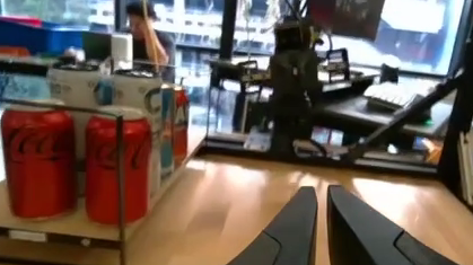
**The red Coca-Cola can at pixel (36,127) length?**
Maybe 4.6 inches.

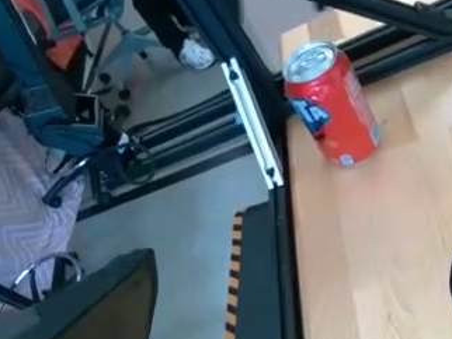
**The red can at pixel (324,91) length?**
Maybe 5.0 inches.

